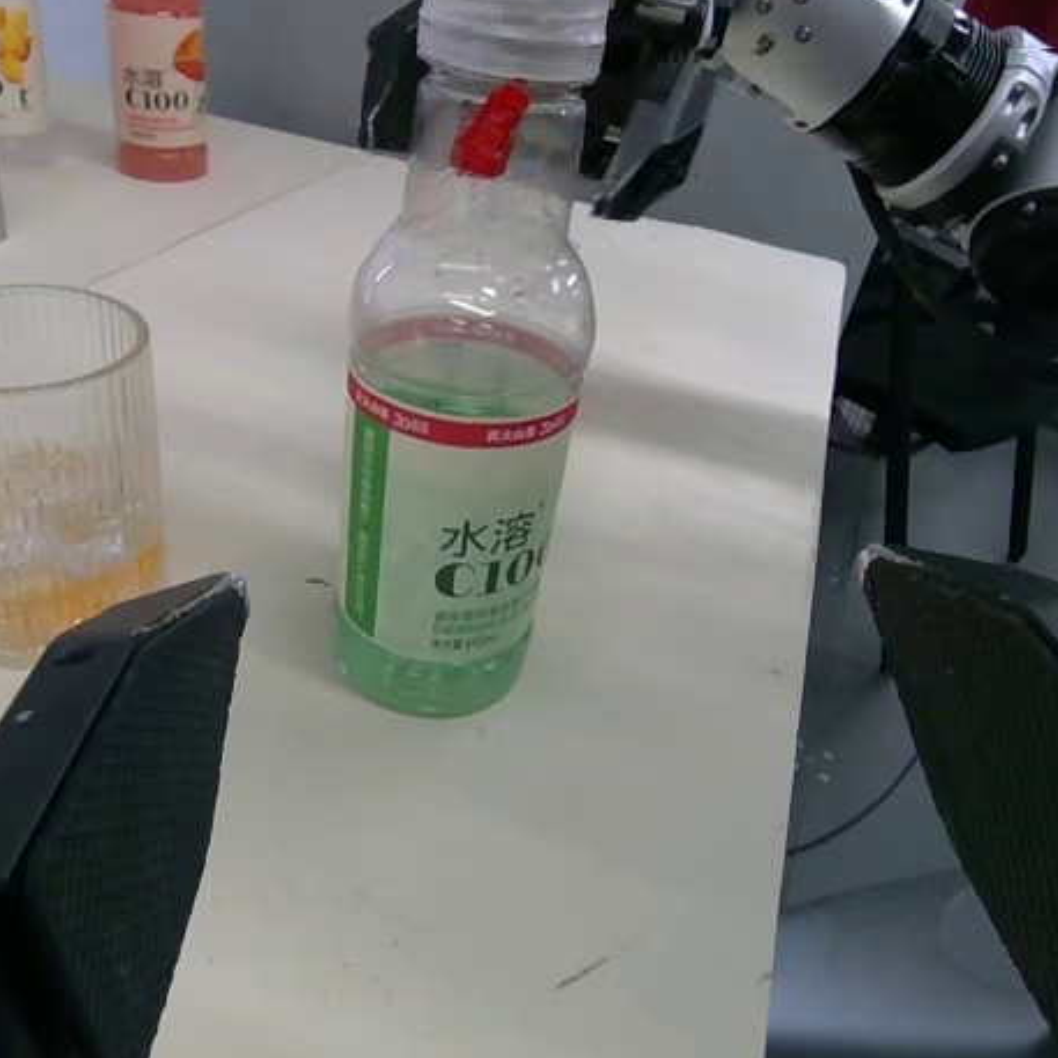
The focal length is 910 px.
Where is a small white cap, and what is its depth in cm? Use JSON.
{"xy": [505, 15], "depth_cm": 18.1}
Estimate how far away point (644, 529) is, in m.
0.37
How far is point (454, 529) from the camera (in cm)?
23.7
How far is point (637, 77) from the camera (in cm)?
24.7
